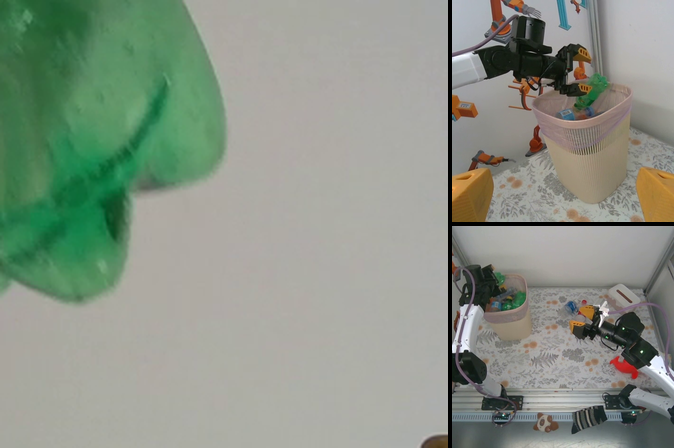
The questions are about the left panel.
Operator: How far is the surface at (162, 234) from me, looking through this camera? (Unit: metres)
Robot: I'd estimate 0.457 m.
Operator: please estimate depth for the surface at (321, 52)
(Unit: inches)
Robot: Maybe 15.6 in.
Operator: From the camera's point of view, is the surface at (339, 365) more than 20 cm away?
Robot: yes
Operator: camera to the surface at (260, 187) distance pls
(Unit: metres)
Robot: The surface at (260, 187) sits about 0.431 m away.
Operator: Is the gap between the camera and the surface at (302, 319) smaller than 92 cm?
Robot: yes
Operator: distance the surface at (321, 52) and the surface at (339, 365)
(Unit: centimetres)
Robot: My estimate is 18.6 cm.
